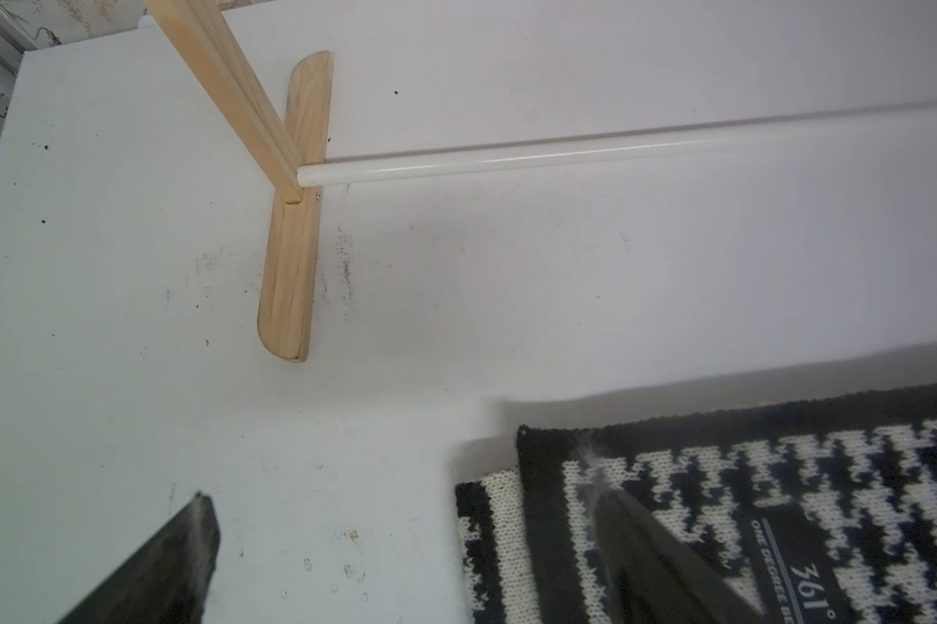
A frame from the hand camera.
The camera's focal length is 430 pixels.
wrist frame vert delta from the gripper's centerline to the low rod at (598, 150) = 3 centimeters up
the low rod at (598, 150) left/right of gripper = Right
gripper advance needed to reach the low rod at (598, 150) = 22 centimeters
